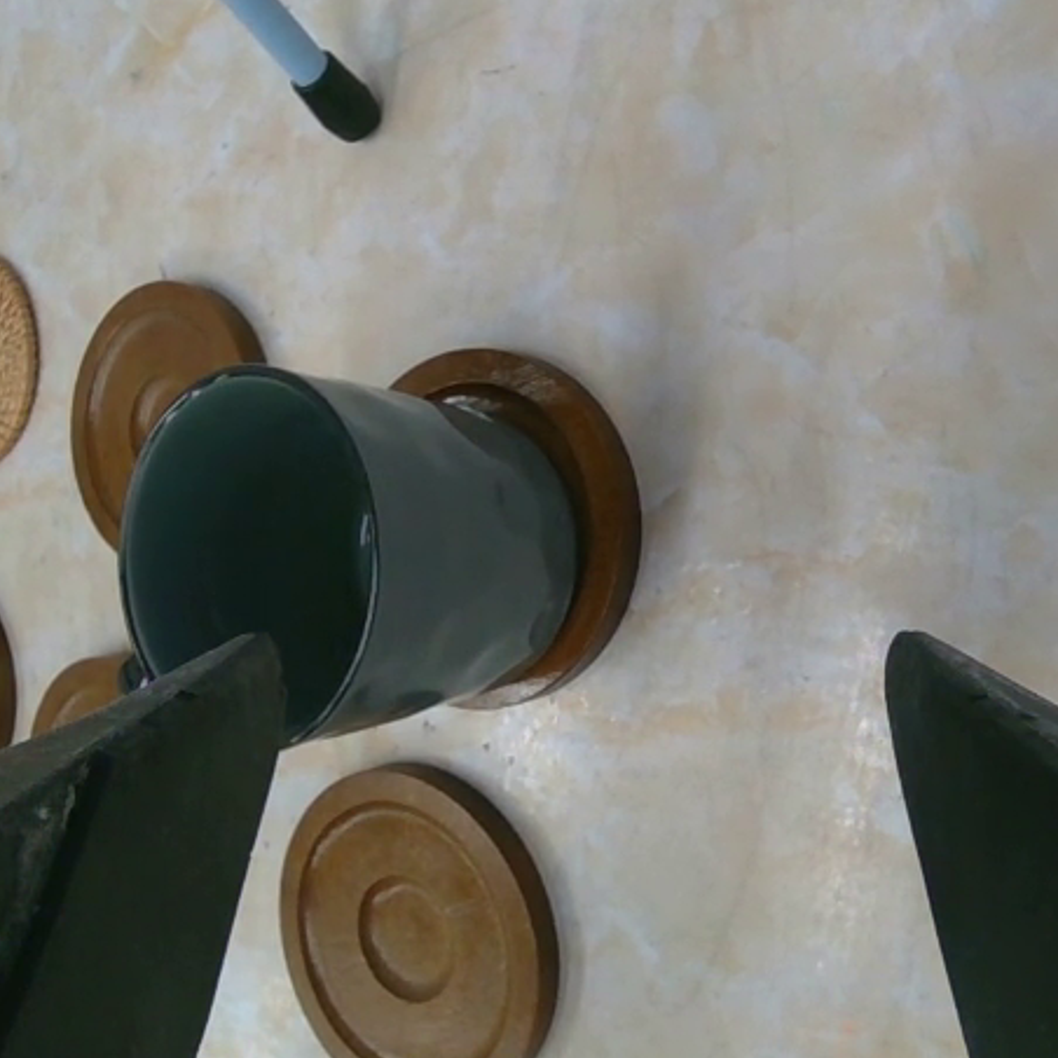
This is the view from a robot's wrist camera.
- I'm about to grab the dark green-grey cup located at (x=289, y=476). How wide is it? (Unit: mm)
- Probably around 81 millimetres.
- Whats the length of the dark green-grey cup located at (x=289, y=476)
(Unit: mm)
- I make the dark green-grey cup located at (x=289, y=476) about 116 millimetres.
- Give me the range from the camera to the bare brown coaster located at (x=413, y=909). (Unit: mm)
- Estimated at 326 millimetres.
